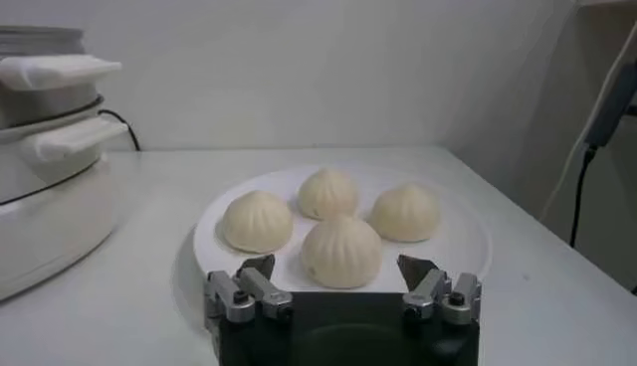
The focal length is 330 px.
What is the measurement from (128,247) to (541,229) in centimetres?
48.7

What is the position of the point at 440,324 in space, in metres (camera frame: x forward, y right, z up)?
(0.141, 0.051, -0.059)

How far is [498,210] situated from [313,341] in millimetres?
403

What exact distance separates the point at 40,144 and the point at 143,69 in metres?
0.401

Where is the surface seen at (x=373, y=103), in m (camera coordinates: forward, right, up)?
(0.662, 0.103, 0.166)

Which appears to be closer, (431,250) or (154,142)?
(431,250)

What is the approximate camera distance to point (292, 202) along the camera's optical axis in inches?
17.40

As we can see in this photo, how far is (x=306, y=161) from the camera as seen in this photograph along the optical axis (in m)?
0.611

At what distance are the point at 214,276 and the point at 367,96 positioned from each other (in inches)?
22.07

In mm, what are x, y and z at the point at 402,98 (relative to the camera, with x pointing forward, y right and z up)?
(661, 161, 176)

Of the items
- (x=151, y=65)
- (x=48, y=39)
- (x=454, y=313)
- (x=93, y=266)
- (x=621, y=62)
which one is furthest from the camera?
(x=151, y=65)

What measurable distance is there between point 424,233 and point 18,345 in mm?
361

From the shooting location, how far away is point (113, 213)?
37.4cm

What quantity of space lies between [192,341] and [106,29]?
58.8 centimetres

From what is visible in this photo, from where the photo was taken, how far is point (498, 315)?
277 mm

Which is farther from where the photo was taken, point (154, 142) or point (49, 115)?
point (154, 142)

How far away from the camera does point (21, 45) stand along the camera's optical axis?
255mm

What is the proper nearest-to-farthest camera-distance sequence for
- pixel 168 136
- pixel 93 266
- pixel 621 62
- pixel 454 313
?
pixel 454 313, pixel 93 266, pixel 621 62, pixel 168 136

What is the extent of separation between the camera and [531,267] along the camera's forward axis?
33.8 cm

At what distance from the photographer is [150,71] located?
609 mm

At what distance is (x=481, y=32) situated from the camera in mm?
619

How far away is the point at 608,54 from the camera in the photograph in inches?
25.72

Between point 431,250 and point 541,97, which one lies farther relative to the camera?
point 541,97
